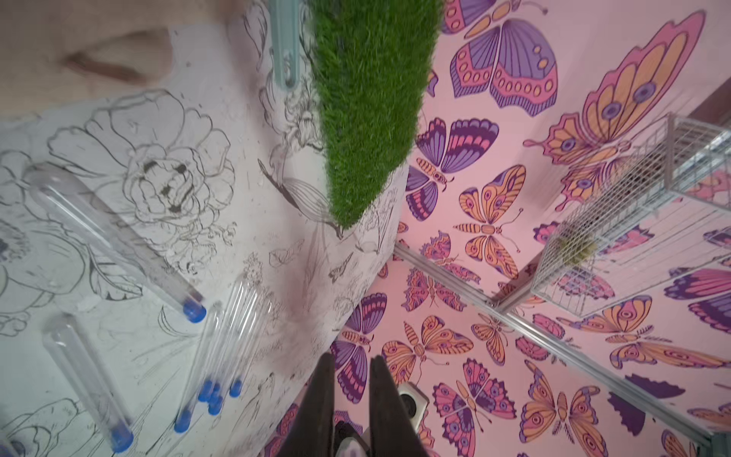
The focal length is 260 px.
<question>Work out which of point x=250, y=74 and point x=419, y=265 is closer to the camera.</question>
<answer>Point x=250, y=74</answer>
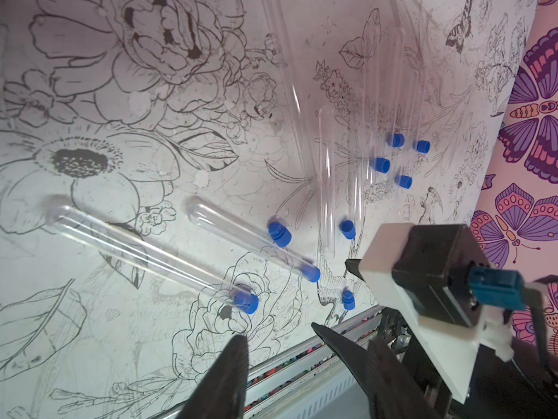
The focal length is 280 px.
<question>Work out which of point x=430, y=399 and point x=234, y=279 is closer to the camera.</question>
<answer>Point x=430, y=399</answer>
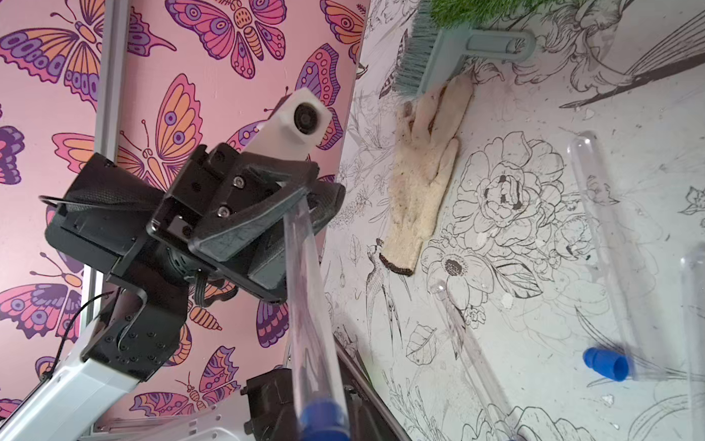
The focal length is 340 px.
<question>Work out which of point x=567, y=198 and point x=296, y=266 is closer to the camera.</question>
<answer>Point x=296, y=266</answer>
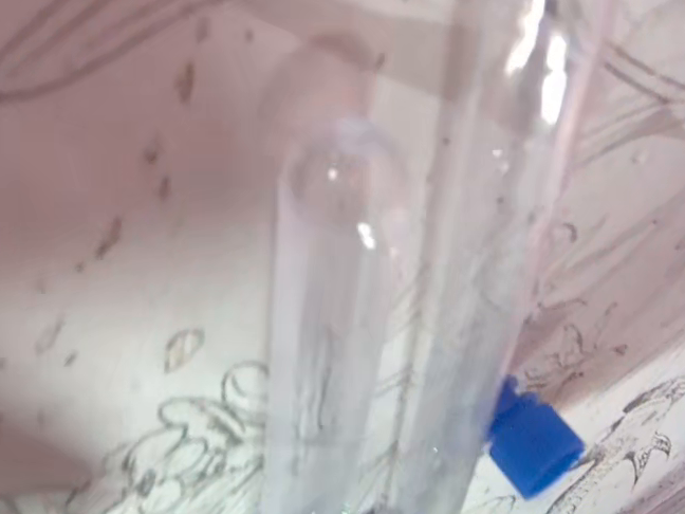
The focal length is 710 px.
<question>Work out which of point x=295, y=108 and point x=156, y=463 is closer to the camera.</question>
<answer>Point x=295, y=108</answer>
